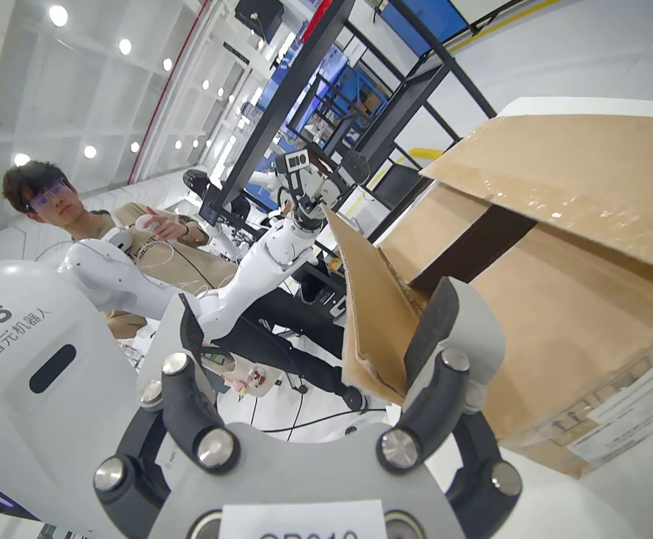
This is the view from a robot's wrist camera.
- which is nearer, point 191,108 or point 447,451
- Point 447,451.
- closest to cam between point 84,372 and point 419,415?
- Point 419,415.
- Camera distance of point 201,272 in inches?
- Approx. 36.8 inches.
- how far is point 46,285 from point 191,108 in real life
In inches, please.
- Approx. 227.2 inches.
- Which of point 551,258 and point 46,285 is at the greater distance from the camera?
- Point 46,285.
